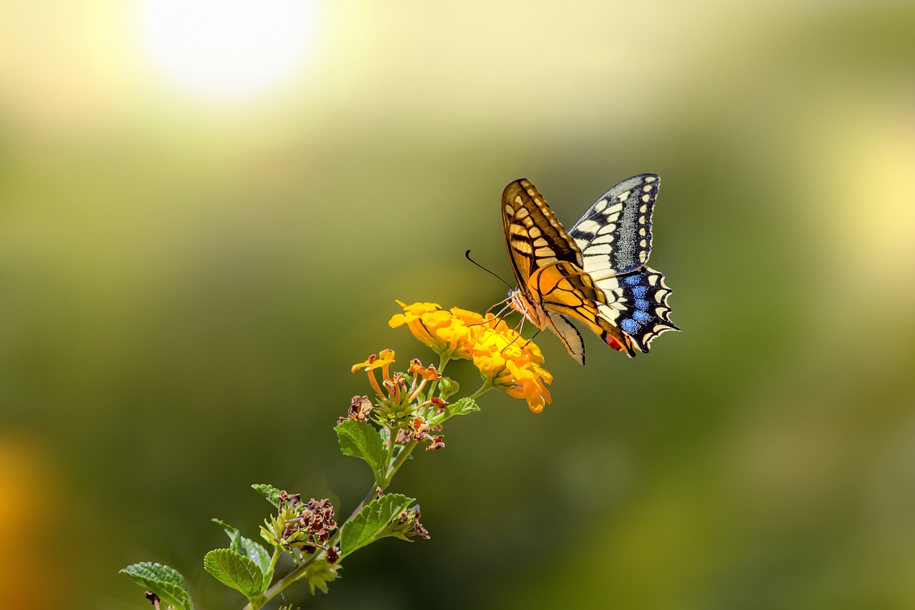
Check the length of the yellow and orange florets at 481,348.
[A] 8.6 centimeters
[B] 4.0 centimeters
B
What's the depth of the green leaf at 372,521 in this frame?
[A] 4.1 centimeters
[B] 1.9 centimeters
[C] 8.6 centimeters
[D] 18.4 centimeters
D
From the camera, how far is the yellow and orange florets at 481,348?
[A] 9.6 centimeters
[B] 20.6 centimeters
B
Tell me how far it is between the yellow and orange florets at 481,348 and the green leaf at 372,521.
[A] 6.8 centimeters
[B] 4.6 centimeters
B
